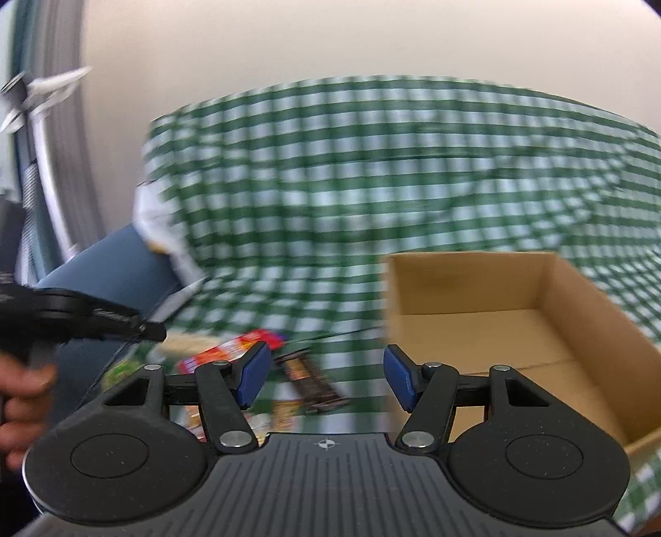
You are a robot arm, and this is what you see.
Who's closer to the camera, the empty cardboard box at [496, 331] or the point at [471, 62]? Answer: The empty cardboard box at [496, 331], I think.
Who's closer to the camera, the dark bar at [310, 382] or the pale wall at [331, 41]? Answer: The dark bar, I think.
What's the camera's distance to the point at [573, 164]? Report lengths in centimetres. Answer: About 56.8 cm from the camera.
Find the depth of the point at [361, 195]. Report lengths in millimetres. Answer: Maybe 630 mm.
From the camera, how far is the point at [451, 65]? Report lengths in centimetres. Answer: The depth is 62.4 cm.
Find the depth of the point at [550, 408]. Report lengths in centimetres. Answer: The camera is 5.7 cm from the point at [550, 408].
